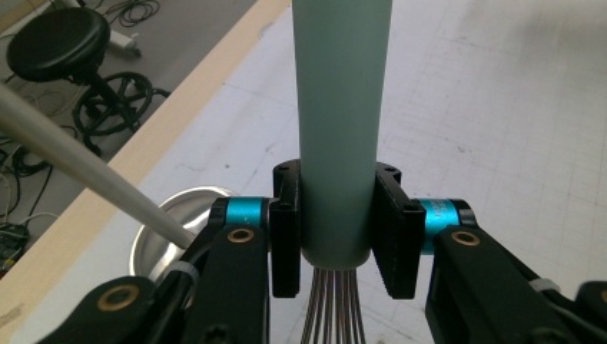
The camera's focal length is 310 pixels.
Would pixel x=574, y=184 be farther from the viewpoint than the green handle? True or false? True
